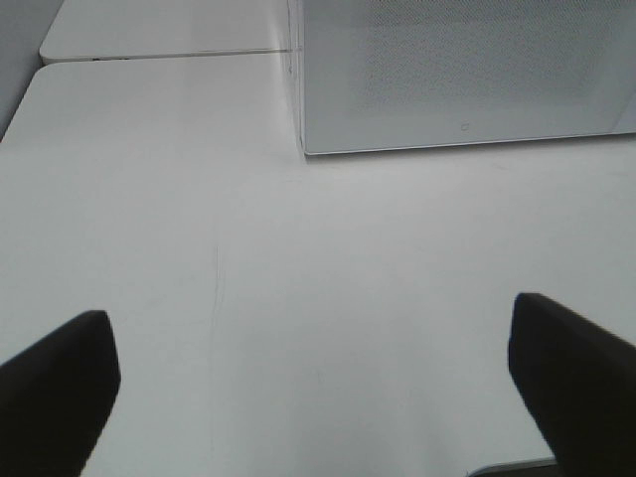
From the camera, how far is point <468, 345>, in inches? Don't use digits.
Answer: Sixteen inches
Depth estimate for point <318, 80>, please. Measure in inches. Don't use digits.
Answer: Nineteen inches
Depth estimate for point <364, 178>, please. Measure in inches. Don't use digits.
Answer: Twenty-one inches
Please tell me the depth of point <368, 170> as seen from the camera. Measure in inches. Don't use digits.
Answer: Twenty-one inches
hey which is further back, point <366, 272> or point <27, 95>
Answer: Point <27, 95>
